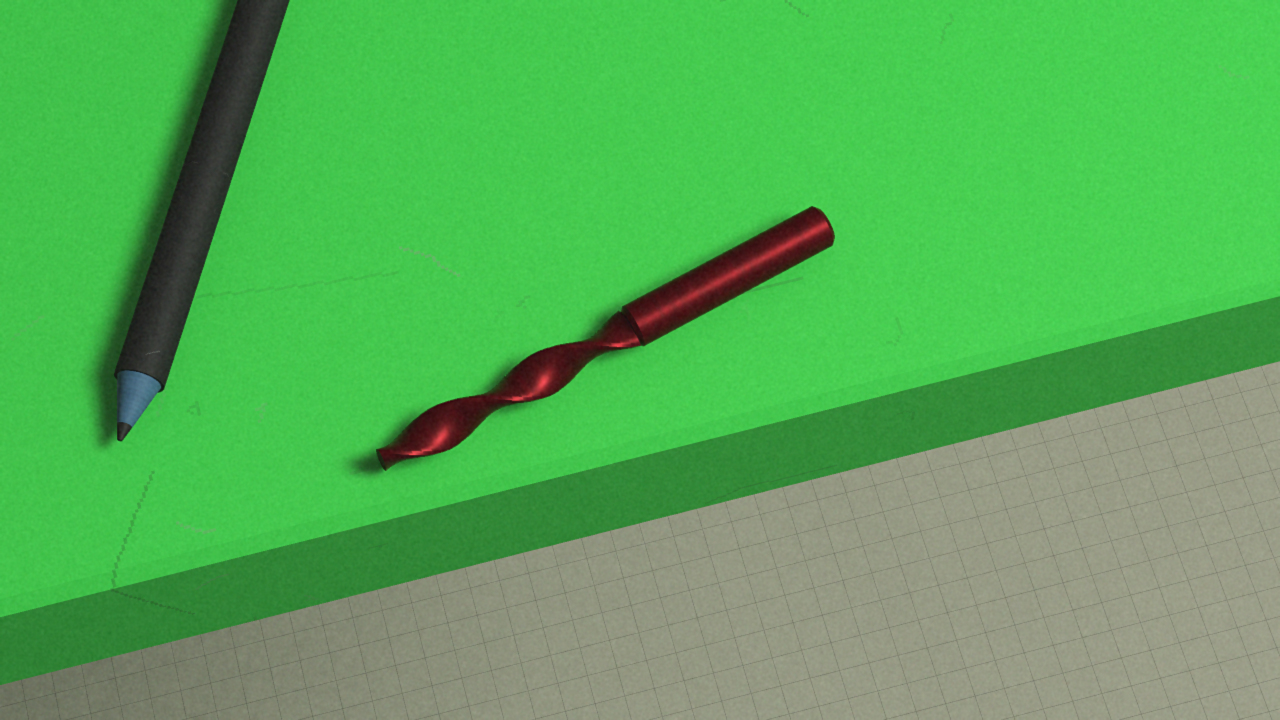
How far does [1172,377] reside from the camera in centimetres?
47.6

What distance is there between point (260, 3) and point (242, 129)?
22 mm

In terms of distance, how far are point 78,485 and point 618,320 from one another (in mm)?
85

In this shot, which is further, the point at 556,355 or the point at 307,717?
the point at 307,717

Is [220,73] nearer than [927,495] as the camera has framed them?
Yes

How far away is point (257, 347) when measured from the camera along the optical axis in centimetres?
45.6

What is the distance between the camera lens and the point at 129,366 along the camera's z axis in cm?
44.6

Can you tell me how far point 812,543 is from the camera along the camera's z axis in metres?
1.290

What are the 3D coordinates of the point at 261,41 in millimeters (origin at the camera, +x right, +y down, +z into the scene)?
(-60, -51, 472)

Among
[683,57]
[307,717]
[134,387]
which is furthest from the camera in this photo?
[307,717]

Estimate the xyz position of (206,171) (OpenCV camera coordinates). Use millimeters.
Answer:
(-67, -29, 460)

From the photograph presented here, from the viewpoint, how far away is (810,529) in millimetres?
1293

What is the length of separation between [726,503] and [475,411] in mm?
859

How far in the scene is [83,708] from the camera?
49.81 inches

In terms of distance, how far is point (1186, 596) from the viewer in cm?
127.6

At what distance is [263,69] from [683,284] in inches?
3.06

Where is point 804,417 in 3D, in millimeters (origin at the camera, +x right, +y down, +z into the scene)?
(25, 9, 452)

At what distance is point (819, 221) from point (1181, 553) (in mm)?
861

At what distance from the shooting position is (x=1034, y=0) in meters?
0.480

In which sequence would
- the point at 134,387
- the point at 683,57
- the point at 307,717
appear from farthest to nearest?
1. the point at 307,717
2. the point at 683,57
3. the point at 134,387

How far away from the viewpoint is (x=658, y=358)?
1.488 ft

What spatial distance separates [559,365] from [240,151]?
0.064 metres
